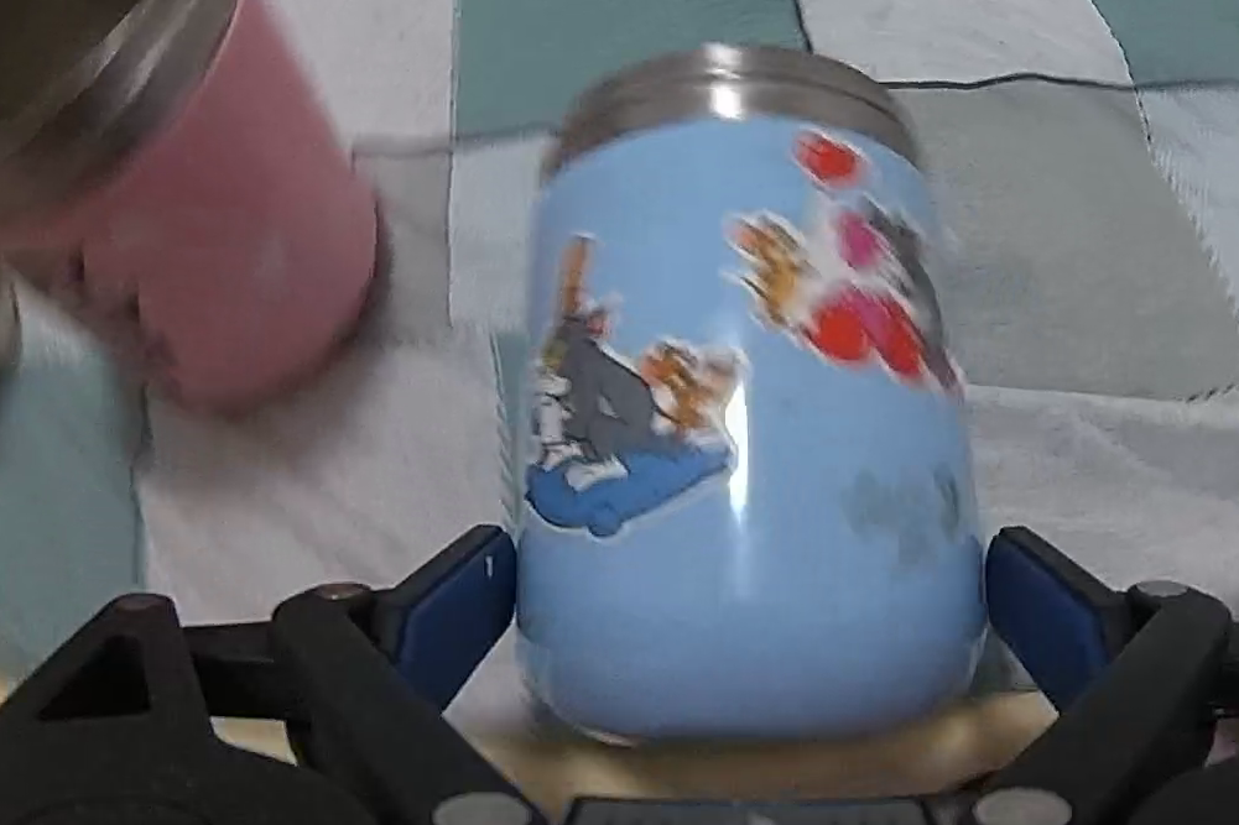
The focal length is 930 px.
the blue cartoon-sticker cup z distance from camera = 12.4 cm
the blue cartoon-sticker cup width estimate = 6.7 cm
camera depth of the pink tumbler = 13.5 cm
